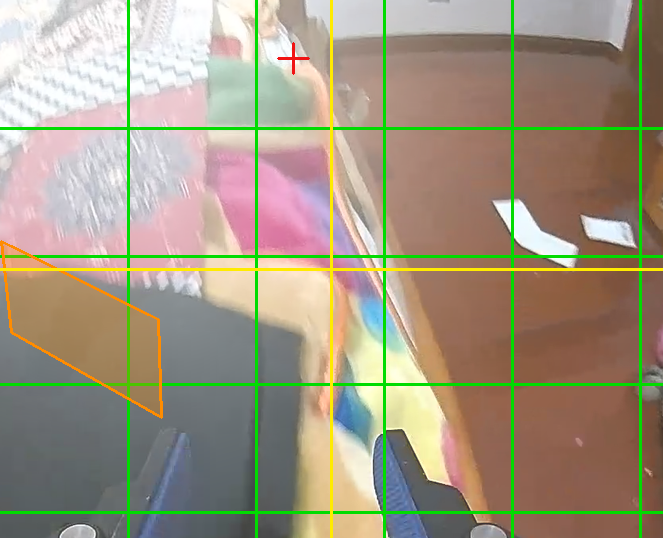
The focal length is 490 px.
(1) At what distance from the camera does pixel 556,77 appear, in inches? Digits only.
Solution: 62.5
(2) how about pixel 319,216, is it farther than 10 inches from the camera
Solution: yes
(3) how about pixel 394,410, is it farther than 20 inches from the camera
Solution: no
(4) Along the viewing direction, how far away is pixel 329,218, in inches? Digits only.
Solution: 16.0
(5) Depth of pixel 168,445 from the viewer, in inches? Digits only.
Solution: 3.9
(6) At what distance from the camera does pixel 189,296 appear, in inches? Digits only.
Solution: 9.3
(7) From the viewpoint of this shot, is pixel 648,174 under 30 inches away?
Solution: no
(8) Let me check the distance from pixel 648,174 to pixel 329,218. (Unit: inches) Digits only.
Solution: 49.5
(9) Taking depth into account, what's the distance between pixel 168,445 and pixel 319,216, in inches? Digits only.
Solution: 12.1
